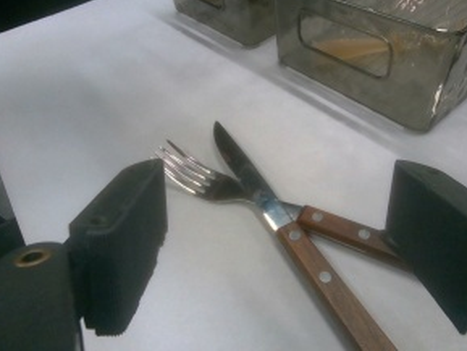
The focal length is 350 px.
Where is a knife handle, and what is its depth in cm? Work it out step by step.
Location: (335, 293)
Opposite edges: (321, 300), (343, 283)
Size in pixels = sqrt((343 - 321)^2 + (300 - 283)^2) = 28 px
True size: about 1.3 cm
Depth = focal length * true size / size in pixels = 350 * 1.3 / 28 = 16.2 cm
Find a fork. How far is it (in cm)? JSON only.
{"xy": [206, 183], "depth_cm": 23.8}
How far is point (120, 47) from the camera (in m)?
0.390
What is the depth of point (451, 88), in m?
0.225
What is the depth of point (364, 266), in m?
0.187
